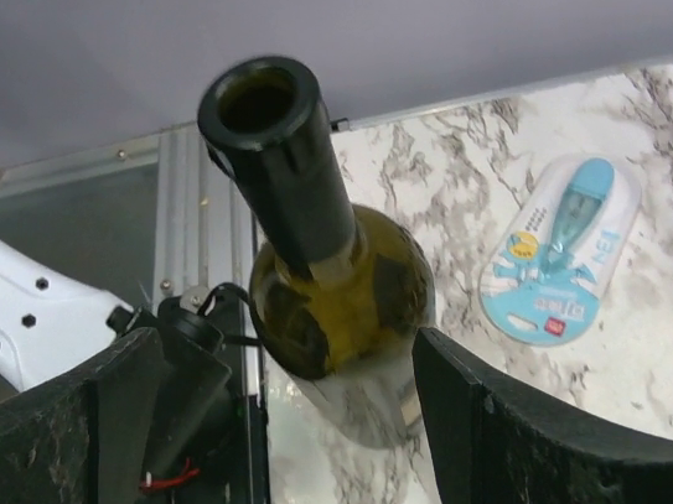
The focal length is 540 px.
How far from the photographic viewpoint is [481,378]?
0.339ft

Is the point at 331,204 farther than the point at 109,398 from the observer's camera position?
Yes

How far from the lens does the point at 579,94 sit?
1.544ft

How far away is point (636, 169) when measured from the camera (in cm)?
42.8

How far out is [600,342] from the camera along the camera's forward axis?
1.214ft

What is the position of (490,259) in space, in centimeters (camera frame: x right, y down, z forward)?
(11.5, 0.6, 41.1)

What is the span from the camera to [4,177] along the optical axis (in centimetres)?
54.5

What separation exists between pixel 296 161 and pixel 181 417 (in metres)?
0.191

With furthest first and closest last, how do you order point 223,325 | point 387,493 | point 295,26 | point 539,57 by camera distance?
point 539,57
point 295,26
point 223,325
point 387,493

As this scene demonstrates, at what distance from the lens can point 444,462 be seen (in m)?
0.117

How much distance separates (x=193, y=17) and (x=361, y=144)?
17.4 centimetres

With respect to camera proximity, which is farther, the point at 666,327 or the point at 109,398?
the point at 666,327

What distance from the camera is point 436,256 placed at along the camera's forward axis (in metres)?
0.421

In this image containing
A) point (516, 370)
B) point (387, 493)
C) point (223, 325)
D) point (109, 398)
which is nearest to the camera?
point (109, 398)

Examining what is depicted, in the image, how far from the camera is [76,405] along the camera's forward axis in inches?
3.58

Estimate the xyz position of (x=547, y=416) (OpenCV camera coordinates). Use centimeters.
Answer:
(3.3, 2.6, 8.5)

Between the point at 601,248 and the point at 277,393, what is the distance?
10.18 inches

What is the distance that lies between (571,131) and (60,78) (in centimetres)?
44.3

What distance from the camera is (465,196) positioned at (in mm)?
443

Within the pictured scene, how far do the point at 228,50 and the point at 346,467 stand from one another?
1.157ft

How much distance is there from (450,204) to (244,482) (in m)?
0.262

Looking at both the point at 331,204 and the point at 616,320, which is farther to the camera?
the point at 616,320

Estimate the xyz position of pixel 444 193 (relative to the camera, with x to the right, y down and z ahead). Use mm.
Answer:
(87, -47, 447)
